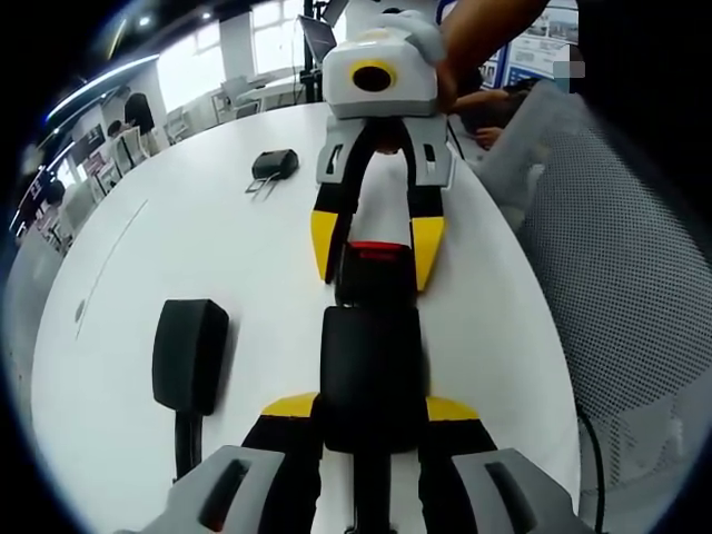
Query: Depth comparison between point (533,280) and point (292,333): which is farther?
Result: Point (533,280).
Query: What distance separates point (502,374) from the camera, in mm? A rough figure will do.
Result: Around 126mm.
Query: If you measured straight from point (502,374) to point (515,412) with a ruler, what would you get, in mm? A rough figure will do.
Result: Around 28mm.
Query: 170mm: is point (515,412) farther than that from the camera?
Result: No.
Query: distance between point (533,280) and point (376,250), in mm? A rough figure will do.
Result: Around 140mm.
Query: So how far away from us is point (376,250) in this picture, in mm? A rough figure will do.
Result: Around 145mm.
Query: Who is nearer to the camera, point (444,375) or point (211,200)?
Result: Point (444,375).
